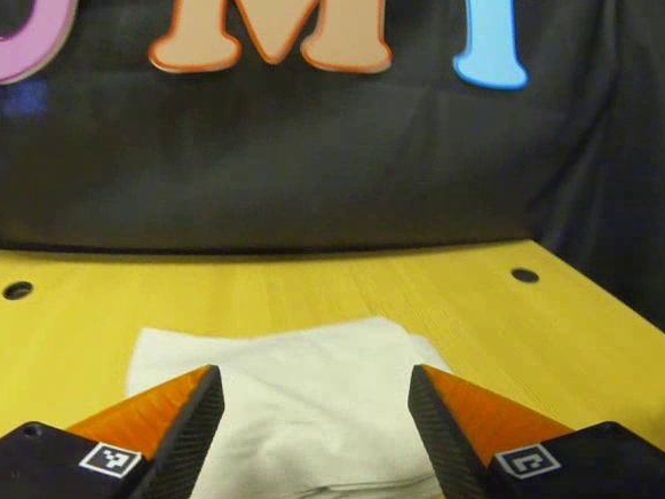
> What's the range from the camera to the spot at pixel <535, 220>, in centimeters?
Roughly 64 cm
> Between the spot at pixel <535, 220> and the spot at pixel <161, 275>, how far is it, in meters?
Roughly 0.67 m
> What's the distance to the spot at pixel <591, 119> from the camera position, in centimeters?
Roughly 51 cm
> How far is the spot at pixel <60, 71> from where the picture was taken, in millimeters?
Roughly 302 mm
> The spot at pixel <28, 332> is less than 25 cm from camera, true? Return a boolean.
False
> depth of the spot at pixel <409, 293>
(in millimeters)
Roughly 509 mm
